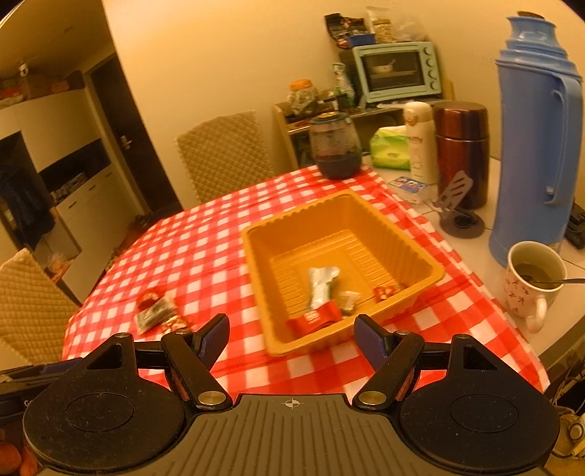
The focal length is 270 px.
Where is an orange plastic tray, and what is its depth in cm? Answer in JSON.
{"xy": [431, 276], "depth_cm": 27.1}
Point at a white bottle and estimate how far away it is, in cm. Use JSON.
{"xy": [421, 147], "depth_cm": 49.9}
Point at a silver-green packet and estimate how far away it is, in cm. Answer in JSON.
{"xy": [322, 286], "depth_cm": 36.8}
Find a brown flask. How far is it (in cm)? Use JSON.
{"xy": [463, 147], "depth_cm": 38.3}
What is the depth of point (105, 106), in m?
2.349
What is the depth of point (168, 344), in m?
0.082
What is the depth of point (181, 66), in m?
1.149
